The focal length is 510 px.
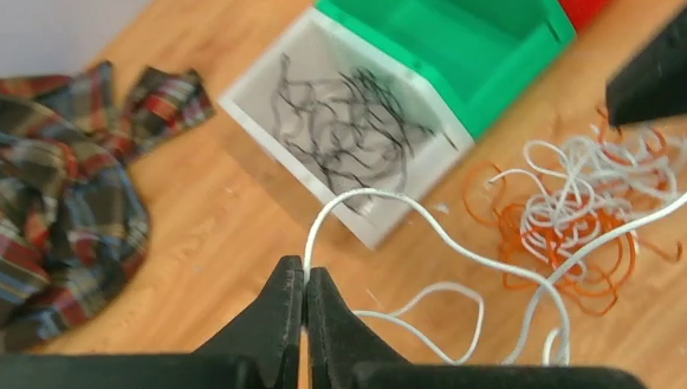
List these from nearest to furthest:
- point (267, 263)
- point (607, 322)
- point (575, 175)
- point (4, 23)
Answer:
point (607, 322), point (575, 175), point (267, 263), point (4, 23)

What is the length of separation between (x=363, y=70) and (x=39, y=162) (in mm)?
354

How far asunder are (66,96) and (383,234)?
0.45 meters

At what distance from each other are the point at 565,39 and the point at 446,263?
0.668 feet

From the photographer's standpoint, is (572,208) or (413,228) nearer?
(572,208)

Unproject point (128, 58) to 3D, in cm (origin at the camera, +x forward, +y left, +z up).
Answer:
(62.2, 26.9, 16.9)

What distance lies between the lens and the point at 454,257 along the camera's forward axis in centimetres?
41.4

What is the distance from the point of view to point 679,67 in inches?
5.53

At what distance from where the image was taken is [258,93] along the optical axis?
17.86 inches

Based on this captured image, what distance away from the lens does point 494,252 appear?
407 mm

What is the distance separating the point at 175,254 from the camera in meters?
0.49

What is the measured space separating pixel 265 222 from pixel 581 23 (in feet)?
1.04

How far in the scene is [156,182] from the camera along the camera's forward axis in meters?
0.53

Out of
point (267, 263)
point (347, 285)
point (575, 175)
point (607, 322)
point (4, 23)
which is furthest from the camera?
point (4, 23)

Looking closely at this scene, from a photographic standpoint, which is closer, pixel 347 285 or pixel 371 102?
pixel 347 285

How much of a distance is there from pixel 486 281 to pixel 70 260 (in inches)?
15.52

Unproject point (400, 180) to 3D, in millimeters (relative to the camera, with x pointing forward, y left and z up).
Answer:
(405, -43, 11)

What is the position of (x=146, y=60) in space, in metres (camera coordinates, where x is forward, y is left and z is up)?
(0.610, 0.242, 0.163)

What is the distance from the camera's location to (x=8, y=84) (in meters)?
0.58

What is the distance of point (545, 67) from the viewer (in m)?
0.42

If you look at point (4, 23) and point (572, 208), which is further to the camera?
point (4, 23)

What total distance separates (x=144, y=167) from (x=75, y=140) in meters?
0.08

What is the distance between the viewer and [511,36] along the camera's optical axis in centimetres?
47.4
